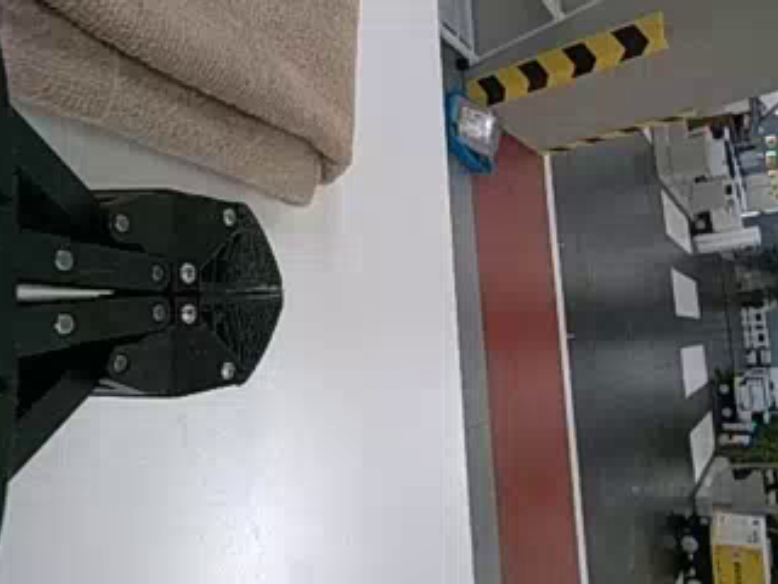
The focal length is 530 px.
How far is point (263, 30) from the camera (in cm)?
22.7
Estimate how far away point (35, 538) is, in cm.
17.8
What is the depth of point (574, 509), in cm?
287.5
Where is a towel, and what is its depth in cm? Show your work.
Pixel: (215, 79)
Endpoints: (25, 102), (353, 102)
Apparent size = 353 - 25 = 328 px
True size: about 13.5 cm
Depth = focal length * true size / apparent size = 530 * 13.5 / 328 = 21.8 cm
